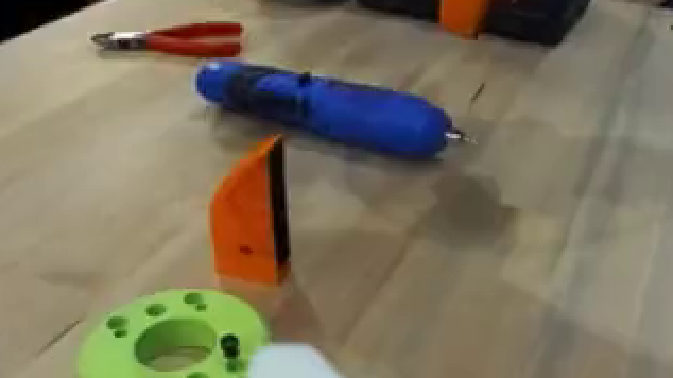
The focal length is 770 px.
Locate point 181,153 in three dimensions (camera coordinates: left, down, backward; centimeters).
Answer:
(11.0, -2.4, -59.3)

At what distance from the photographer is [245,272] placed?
0.46 metres

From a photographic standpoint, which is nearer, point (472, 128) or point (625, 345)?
point (625, 345)

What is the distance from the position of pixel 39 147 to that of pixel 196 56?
0.20m

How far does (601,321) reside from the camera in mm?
421

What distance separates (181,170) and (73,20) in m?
0.33

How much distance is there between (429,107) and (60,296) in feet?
0.89

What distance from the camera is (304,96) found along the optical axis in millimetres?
596

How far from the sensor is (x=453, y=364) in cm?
39.5

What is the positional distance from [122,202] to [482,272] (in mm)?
242

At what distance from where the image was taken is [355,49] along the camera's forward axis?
2.537 feet

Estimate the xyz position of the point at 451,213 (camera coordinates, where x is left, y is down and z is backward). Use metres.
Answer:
(-0.078, 0.016, -0.520)

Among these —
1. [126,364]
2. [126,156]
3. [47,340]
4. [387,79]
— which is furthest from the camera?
[387,79]

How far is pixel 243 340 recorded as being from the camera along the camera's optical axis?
0.39m

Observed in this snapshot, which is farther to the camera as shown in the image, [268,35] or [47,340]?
[268,35]

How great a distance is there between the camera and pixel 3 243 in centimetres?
49.9

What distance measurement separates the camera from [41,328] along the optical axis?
1.412ft

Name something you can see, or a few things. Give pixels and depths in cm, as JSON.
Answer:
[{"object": "blue screwdriver", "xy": [323, 107], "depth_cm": 58.7}]
